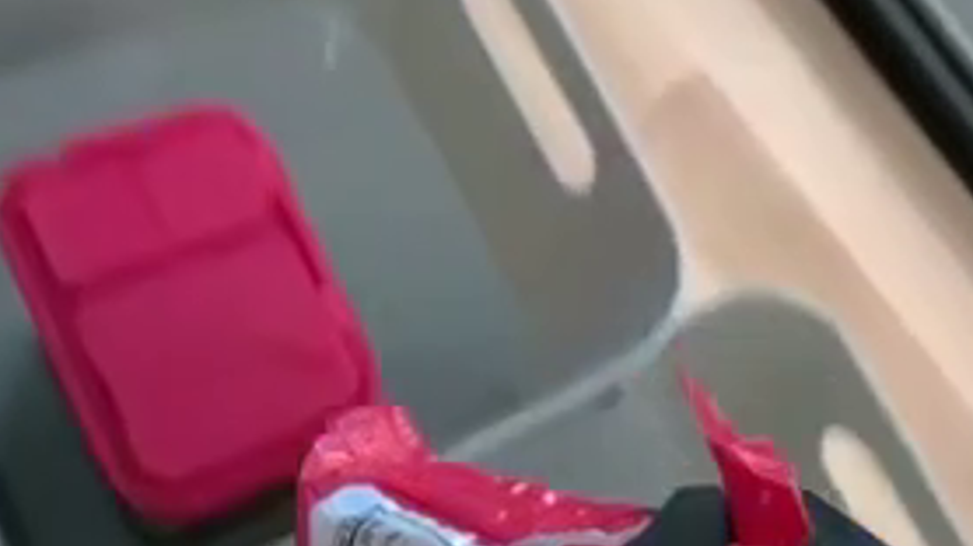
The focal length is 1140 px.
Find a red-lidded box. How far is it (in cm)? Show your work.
Pixel: (152, 229)
Edges: (106, 129), (270, 485)
Size in pixels = sqrt((270 - 106)**2 + (485 - 129)**2) = 392 px
True size ~ 6.7 cm
Depth = focal length * true size / size in pixels = 1140 * 6.7 / 392 = 19.5 cm
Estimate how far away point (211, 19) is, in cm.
28.1
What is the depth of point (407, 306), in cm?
28.7
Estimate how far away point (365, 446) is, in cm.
16.2
